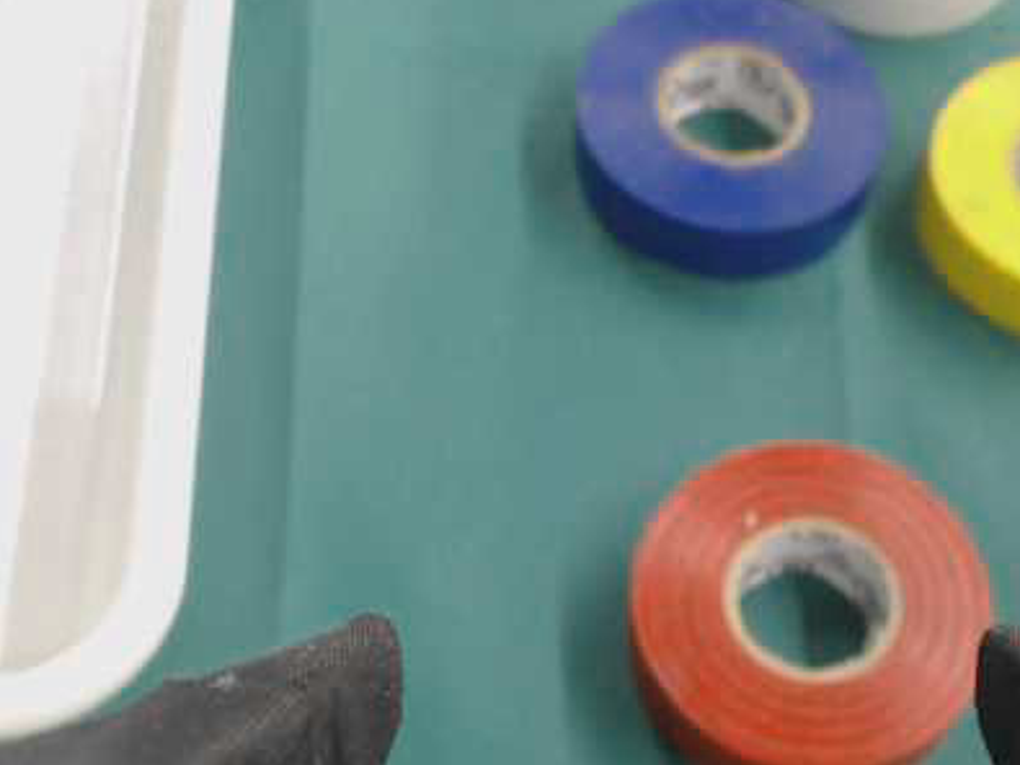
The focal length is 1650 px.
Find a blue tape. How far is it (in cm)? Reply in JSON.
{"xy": [685, 205], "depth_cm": 37.3}
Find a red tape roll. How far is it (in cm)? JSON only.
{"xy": [788, 732], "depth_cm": 31.8}
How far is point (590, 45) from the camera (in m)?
0.416
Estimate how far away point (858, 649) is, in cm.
34.6
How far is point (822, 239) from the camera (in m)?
0.384
